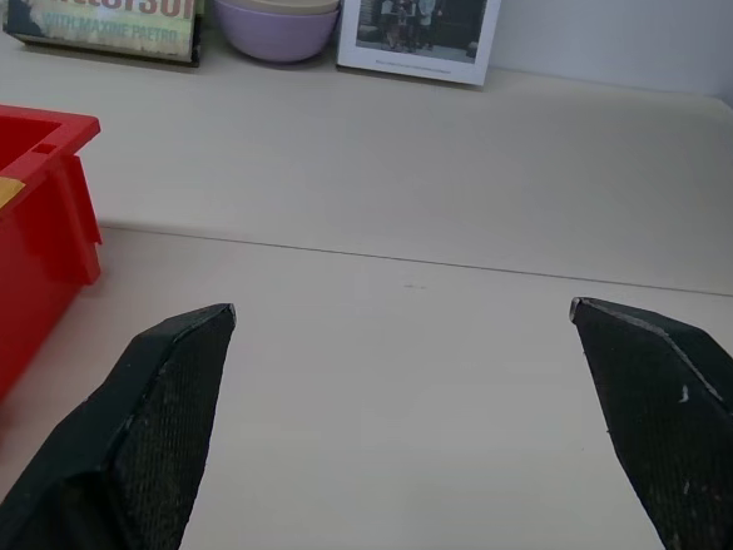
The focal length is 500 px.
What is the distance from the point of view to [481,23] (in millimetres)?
508

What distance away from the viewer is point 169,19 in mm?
437

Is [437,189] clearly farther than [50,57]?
No

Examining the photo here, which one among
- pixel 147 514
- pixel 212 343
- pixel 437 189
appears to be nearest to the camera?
pixel 147 514

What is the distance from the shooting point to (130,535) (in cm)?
6.0

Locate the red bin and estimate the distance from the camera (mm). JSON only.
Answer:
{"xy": [23, 223], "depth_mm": 175}

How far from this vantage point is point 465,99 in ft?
1.683

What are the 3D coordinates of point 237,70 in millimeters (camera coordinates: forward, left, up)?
(481, 127, 201)

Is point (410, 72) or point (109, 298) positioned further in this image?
point (410, 72)

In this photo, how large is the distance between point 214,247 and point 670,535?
0.247 m

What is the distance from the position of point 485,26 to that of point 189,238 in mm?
399

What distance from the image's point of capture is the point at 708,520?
0.066m

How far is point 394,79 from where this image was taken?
0.523 meters

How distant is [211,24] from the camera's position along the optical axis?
532 millimetres

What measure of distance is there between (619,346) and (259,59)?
508 mm

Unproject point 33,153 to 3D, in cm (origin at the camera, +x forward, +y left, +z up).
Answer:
(18.3, 12.7, 4.6)

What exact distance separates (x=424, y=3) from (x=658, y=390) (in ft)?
1.684

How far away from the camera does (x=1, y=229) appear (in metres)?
0.163
